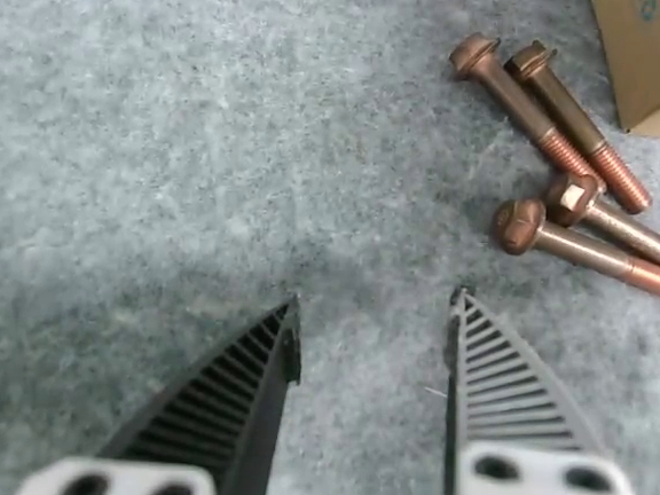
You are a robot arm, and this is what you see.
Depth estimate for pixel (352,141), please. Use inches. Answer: Maybe 7.1 inches.
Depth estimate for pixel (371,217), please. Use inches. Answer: Maybe 6.8 inches.
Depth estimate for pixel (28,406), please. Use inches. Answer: Maybe 5.4 inches.
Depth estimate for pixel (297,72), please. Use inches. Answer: Maybe 7.4 inches.
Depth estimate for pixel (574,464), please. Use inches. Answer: Maybe 3.0 inches.
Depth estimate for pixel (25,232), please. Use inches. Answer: Maybe 5.9 inches.
